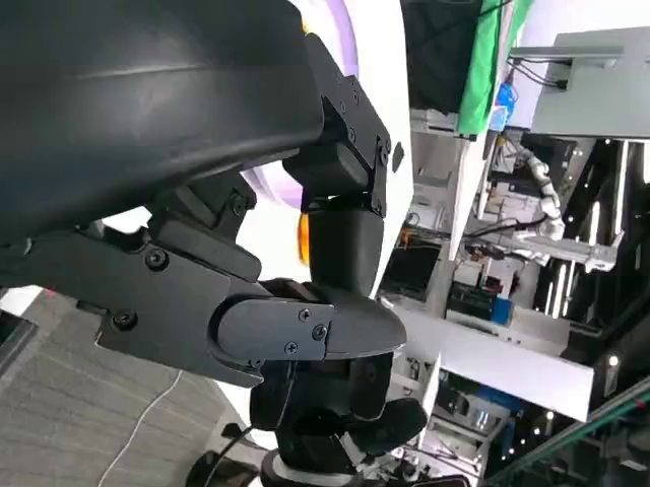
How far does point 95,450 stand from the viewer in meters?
1.375

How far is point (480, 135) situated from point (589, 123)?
1.151ft

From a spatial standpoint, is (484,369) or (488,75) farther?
(484,369)

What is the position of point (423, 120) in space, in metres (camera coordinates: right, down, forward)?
(0.264, -0.358, 1.138)

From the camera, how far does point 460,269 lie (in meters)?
5.123

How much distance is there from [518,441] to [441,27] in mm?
5081

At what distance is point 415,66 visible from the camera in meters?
1.002

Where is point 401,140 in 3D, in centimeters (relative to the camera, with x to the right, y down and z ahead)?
(13.8, -20.4, 77.6)

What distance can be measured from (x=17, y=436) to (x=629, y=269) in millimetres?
5327

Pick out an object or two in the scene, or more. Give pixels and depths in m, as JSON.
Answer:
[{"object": "plate", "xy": [345, 29], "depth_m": 0.393}]

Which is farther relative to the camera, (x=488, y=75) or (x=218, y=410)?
(x=218, y=410)

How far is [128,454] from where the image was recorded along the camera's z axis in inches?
59.66

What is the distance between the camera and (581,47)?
145.3 centimetres

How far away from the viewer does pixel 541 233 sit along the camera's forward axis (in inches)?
97.82

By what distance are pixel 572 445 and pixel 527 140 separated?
3.615 m

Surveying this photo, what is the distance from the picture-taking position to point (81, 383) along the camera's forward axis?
4.150ft

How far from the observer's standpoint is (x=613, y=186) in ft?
15.012

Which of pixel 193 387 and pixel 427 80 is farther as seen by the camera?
pixel 193 387
